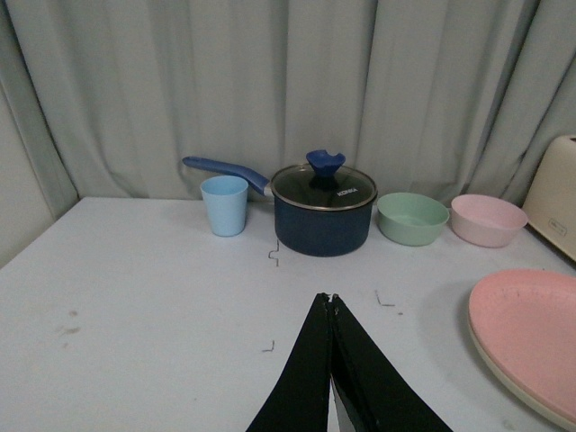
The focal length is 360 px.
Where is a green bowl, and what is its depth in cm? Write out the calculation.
Pixel: (412, 229)
Endpoints: (378, 219), (447, 219)
Span in pixels = 447 - 378 = 69 px
Real span ≈ 11.4 cm
Depth = focal length * real span / span in pixels = 360 * 11.4 / 69 = 59.5 cm
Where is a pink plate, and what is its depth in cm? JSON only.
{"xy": [523, 310], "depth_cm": 45.4}
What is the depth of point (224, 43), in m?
0.525
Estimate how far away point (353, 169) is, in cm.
62.1
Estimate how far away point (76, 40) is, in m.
0.534
